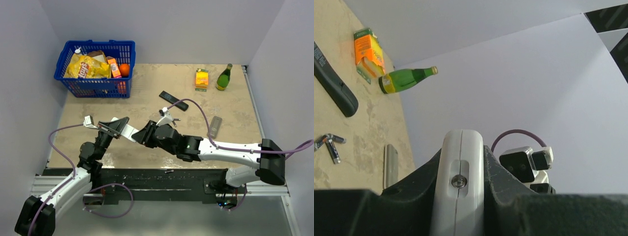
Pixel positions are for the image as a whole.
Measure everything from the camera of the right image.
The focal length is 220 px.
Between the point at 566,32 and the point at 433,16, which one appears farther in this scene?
the point at 566,32

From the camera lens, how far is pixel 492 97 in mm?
914

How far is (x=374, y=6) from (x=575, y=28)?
33.13 inches

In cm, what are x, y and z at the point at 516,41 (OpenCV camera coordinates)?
(20.9, -34.8, 98.7)

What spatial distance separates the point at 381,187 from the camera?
1.711ft

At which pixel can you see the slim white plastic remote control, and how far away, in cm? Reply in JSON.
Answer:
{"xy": [459, 194], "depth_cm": 7.4}

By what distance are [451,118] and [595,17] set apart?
273.4 cm

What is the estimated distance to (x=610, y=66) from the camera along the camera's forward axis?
0.915 metres

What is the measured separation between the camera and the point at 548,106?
34.74 inches

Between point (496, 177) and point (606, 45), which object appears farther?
point (606, 45)

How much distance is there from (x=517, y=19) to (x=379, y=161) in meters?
0.772

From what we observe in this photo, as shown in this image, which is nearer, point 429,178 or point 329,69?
point 429,178

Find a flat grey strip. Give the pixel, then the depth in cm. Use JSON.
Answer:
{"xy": [390, 166], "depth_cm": 56.9}

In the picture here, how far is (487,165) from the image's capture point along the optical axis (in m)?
0.106

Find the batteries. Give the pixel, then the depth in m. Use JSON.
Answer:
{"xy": [333, 152], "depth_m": 0.374}

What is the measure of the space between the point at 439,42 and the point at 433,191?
0.907 m

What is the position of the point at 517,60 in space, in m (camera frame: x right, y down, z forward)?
(0.207, -0.255, 0.958)

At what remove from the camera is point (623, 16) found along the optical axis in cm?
240.5

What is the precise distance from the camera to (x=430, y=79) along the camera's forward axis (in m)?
0.961

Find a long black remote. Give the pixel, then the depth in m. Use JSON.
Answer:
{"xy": [326, 69], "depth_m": 0.406}

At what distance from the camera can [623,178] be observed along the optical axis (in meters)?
0.776
